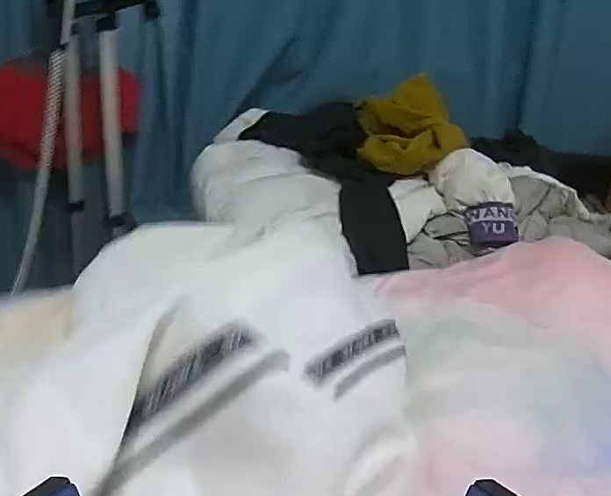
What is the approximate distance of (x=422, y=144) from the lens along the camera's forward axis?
1333mm

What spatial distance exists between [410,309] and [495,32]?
128.9cm

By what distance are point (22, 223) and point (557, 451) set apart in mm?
1461

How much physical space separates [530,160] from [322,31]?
2.031 ft

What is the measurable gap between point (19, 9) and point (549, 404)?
1.532m

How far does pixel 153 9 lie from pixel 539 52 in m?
1.064

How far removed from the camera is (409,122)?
1.393 meters

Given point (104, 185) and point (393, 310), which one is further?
point (104, 185)

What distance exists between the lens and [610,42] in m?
1.758

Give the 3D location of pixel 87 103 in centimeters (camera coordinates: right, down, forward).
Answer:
(-49.6, -34.4, 144.7)

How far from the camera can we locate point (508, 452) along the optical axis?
0.472 meters

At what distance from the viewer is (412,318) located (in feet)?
2.191

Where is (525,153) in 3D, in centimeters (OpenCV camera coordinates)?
(50.8, -22.8, 146.7)

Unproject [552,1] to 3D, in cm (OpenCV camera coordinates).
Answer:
(69.2, -70.7, 168.0)

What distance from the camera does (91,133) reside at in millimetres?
1493

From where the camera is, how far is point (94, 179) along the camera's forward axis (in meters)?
1.567

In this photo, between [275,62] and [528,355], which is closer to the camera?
[528,355]

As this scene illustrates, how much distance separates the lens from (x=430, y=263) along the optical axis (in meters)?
1.255

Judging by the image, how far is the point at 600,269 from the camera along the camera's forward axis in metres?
0.753

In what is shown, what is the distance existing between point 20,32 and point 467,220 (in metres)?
1.171
